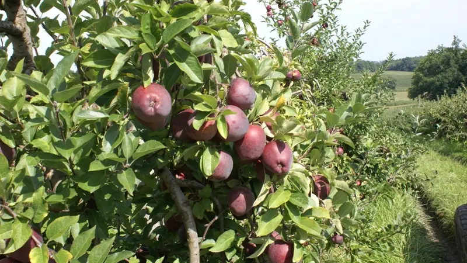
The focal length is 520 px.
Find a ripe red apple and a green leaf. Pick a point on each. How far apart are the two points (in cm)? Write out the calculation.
Ripe red apple: at (152, 104), depth ≈ 91.7 cm
Green leaf: at (61, 71), depth ≈ 92.9 cm
Gap in the image plane ≈ 17.6 cm
Depth gap = 92.9 − 91.7 = 1.2 cm
Total distance = √(gap in the image plane² + depth gap²) = √(17.6² + 1.2²) = 17.6 cm
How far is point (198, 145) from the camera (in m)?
1.03
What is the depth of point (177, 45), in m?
0.94
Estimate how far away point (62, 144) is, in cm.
91.6
